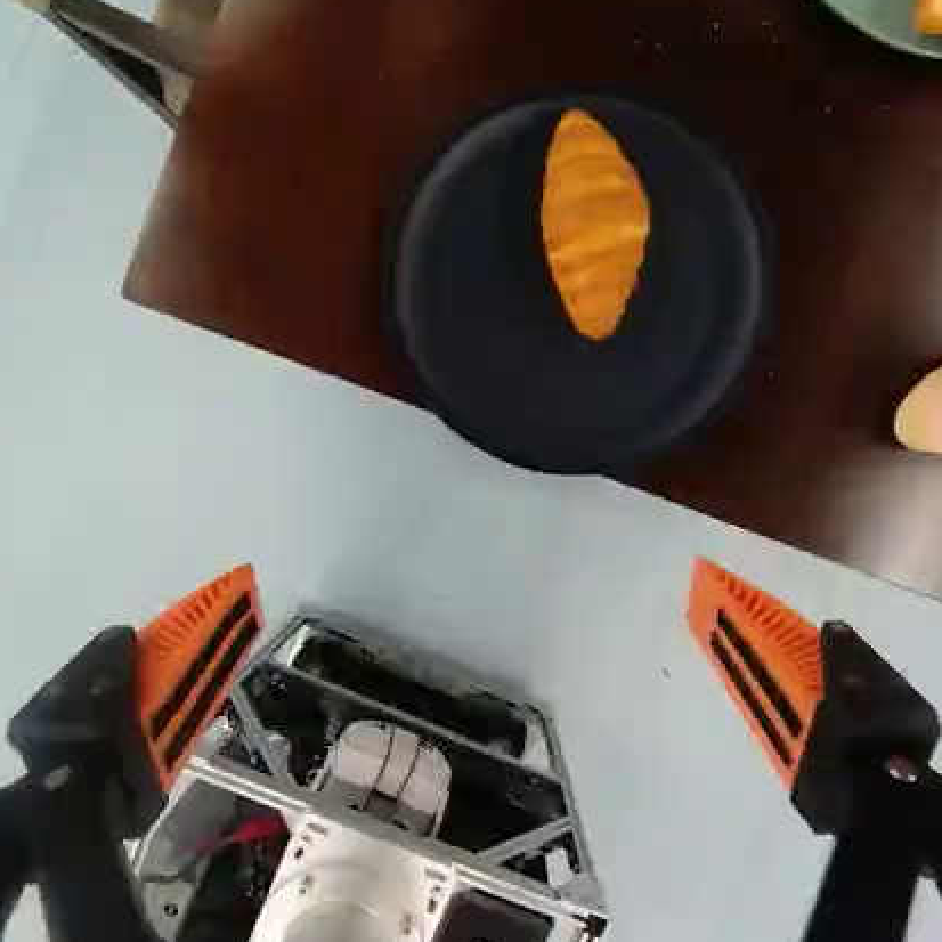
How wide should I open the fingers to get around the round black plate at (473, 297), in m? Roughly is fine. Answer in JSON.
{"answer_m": 0.24}
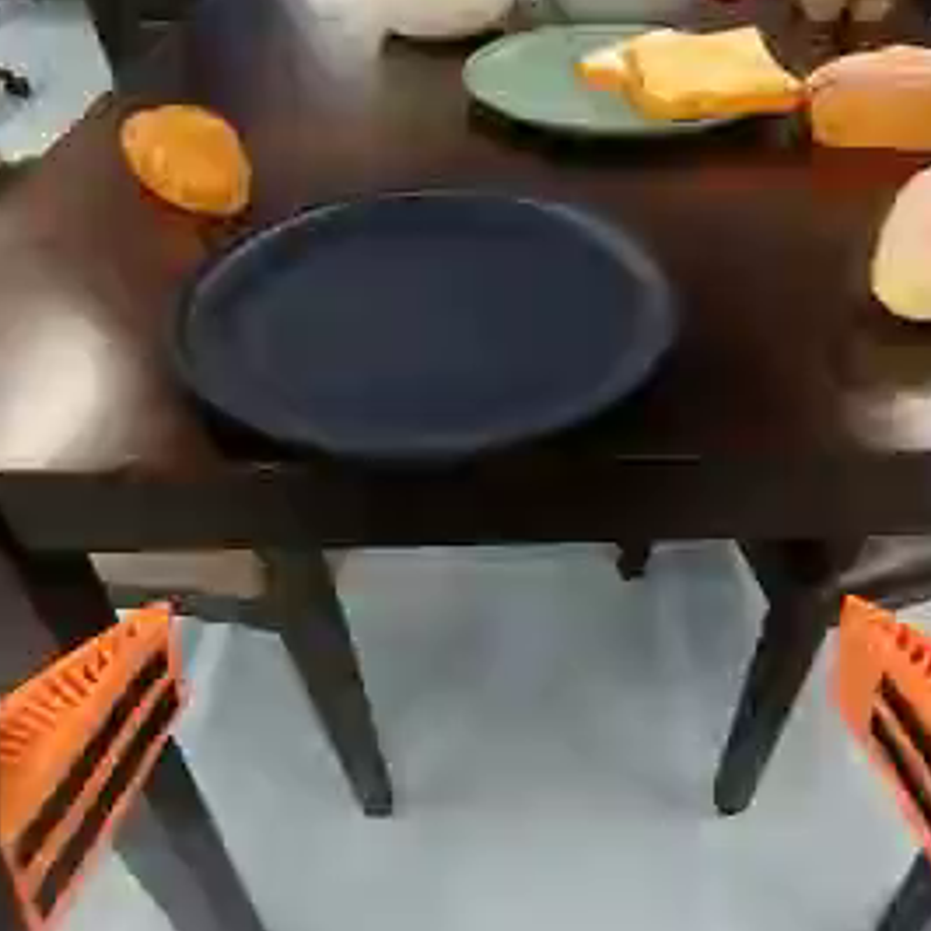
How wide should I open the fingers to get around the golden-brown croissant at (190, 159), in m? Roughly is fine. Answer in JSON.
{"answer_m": 0.08}
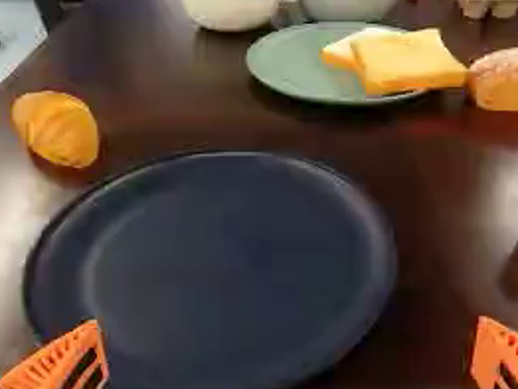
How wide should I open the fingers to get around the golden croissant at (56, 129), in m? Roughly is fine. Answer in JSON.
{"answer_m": 0.07}
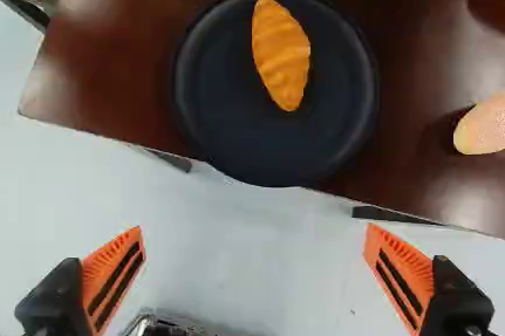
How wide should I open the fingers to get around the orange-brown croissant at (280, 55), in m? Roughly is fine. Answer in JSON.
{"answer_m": 0.06}
